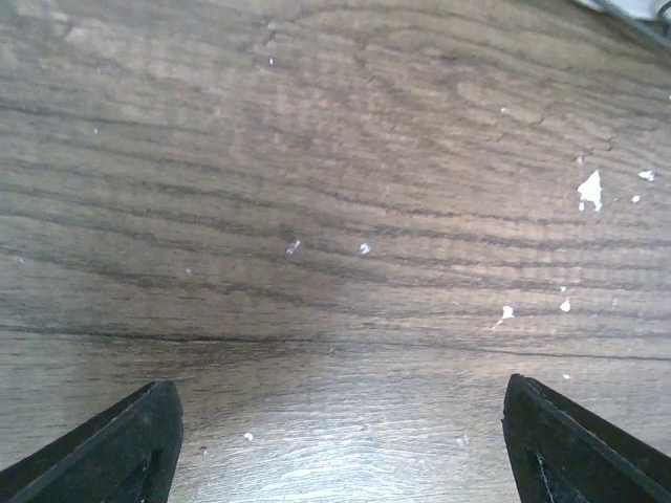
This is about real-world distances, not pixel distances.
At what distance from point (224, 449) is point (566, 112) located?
202 mm

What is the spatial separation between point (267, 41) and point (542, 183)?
13.0 centimetres

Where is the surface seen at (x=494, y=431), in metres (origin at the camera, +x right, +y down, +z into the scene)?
(0.061, 0.070, 0.161)

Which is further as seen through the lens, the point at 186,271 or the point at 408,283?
the point at 408,283

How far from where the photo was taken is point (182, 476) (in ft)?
0.397

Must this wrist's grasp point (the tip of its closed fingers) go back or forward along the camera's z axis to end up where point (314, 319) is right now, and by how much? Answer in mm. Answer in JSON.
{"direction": "forward", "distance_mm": 45}

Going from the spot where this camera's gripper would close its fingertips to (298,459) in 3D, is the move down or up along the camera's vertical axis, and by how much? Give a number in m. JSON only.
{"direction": "down", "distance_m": 0.032}

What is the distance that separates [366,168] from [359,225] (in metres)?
0.022

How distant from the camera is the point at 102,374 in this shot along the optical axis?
0.381 ft

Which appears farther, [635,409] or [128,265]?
[635,409]

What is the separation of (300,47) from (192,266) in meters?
0.086

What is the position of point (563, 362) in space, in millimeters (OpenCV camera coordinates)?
(97, 47, 177)

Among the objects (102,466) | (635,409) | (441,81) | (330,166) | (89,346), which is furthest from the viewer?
(635,409)

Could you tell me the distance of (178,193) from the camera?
0.128m

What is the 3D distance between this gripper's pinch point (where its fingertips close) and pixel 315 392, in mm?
45

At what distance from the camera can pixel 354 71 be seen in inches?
6.05

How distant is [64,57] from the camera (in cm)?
12.0

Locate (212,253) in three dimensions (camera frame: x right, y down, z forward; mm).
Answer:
(-40, -1, 130)

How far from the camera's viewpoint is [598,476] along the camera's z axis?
0.202 feet

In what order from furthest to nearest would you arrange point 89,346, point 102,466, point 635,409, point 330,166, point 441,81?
point 635,409, point 441,81, point 330,166, point 89,346, point 102,466

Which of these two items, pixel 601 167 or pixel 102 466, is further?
pixel 601 167

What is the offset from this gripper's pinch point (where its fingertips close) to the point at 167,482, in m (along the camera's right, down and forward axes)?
(-0.037, 0.014, -0.008)

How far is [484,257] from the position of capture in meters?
0.167

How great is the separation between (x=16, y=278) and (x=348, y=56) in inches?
5.10

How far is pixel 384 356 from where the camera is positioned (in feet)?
0.484

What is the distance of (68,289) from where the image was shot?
0.115 meters

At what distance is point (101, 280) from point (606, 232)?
8.32 inches
